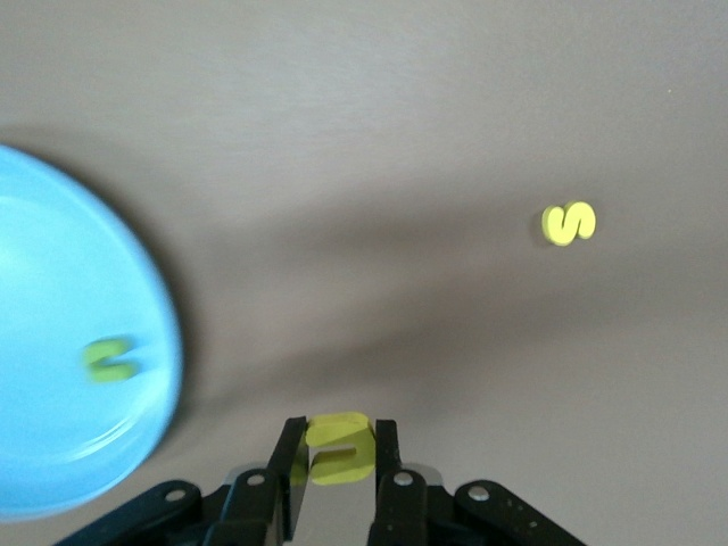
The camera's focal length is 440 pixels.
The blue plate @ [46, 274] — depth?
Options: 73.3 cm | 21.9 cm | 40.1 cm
21.9 cm
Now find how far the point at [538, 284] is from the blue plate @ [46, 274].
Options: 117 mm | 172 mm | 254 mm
254 mm
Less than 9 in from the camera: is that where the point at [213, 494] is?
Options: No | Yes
Yes
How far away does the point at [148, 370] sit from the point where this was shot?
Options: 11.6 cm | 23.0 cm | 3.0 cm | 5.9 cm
23.0 cm
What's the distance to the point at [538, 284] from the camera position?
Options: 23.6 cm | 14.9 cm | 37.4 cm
23.6 cm
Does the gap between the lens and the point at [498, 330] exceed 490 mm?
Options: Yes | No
No
